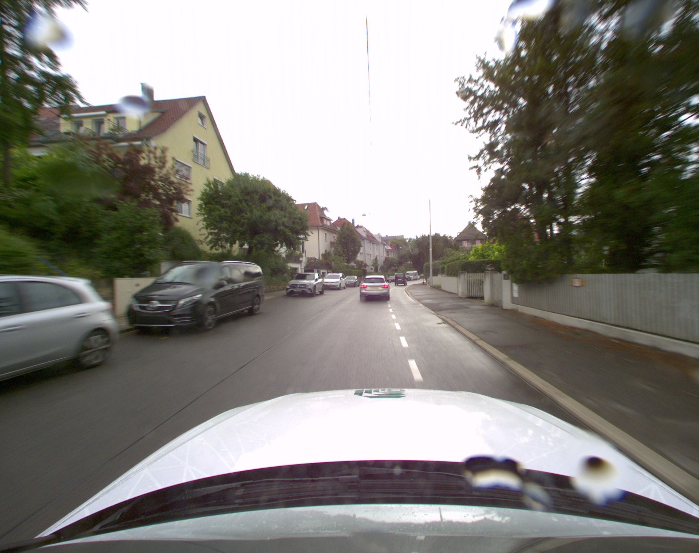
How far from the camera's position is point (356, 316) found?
1046 cm

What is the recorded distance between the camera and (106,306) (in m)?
5.75

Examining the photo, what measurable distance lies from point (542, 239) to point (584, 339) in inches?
171

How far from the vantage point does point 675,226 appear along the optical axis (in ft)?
14.8

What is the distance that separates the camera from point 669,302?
455 centimetres

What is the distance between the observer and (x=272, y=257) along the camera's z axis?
2881cm

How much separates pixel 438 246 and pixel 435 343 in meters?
48.7

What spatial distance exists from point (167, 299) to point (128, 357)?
2.50 m

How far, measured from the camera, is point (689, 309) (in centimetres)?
425

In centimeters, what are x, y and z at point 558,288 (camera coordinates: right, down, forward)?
(537, 29, 755)

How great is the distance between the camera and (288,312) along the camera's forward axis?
475 inches

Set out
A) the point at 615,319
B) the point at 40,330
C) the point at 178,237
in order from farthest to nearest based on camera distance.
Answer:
1. the point at 178,237
2. the point at 615,319
3. the point at 40,330

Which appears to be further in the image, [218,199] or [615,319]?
[218,199]

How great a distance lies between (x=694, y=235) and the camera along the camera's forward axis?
4.30 meters

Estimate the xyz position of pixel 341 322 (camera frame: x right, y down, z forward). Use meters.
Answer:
(-0.18, 1.35, 9.34)

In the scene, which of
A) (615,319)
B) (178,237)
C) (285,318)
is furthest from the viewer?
(178,237)

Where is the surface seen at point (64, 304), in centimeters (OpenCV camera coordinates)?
(-440, 42, 526)

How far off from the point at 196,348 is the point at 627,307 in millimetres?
8347

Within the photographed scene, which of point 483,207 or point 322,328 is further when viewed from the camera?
point 483,207

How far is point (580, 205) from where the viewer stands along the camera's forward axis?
644 cm

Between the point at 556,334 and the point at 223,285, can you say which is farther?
the point at 223,285

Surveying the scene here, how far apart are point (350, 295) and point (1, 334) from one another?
701 inches

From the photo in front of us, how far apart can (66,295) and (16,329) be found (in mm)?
1249
